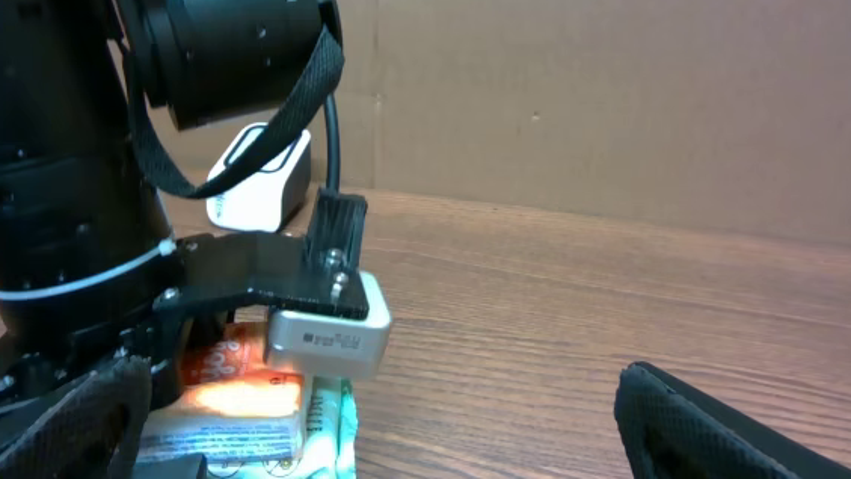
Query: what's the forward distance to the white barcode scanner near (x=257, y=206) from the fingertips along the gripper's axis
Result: 39.8 centimeters
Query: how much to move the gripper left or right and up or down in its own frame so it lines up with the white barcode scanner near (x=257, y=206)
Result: 13.8 centimeters left and 14.5 centimeters down
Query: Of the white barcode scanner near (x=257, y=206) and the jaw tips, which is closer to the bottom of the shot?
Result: the jaw tips
